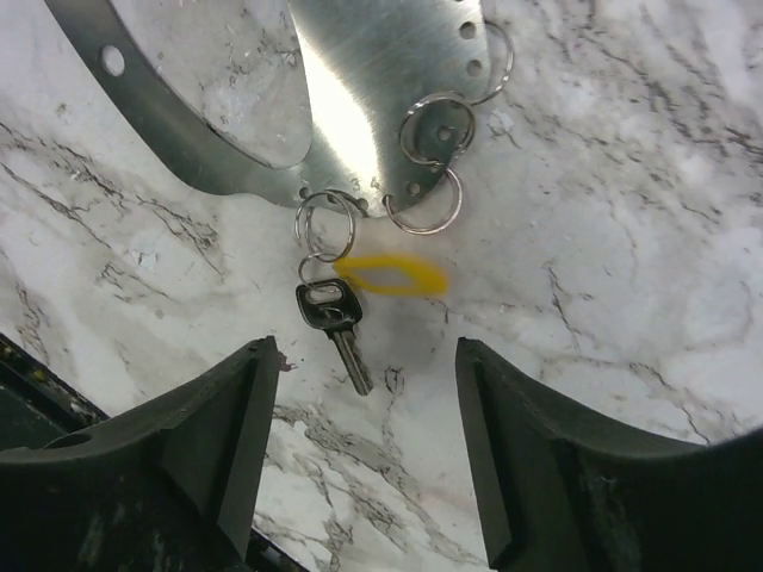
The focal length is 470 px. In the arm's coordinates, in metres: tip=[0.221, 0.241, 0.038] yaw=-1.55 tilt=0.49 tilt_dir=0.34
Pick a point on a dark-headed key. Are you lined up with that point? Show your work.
Dark-headed key: at (329, 306)
Spot straight below the gripper: (381, 313)
Error right in the image: about -0.019 m
Error up in the image: about 0.002 m
Image right, in the arm's axes = (cos(yaw), sin(yaw)) = (cos(-1.55), sin(-1.55)) = (0.021, -1.000)
Image up, in the arm's axes = (-sin(yaw), cos(yaw)) = (1.000, 0.021)
Move = error right * image right + error up * image up = -0.019 * (0.021, -1.000) + 0.002 * (1.000, 0.021) = (0.002, 0.019) m
New position = tip + move = (0.221, 0.241) + (0.002, 0.019) = (0.223, 0.260) m
Length of the move = sqrt(0.002^2 + 0.019^2) = 0.019 m
Lined up (within 0.02 m)? 0.019 < 0.02, so yes
